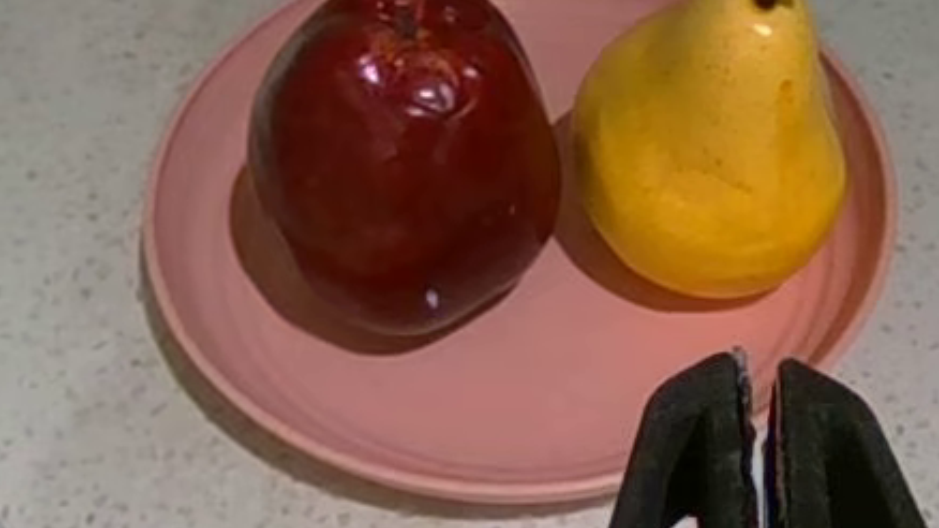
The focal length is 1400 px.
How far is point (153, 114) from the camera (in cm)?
41.8
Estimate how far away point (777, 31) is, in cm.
31.9
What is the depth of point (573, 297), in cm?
37.6
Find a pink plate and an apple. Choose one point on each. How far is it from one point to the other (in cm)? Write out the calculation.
Pink plate: pixel (483, 415), depth ≈ 35.8 cm
Apple: pixel (406, 172), depth ≈ 31.8 cm
Gap in the image plane ≈ 5.5 cm
Depth gap = 35.8 - 31.8 = 4.0 cm
Total distance = √(gap in the image plane² + depth gap²) = √(5.5² + 4.0²) = 6.8 cm
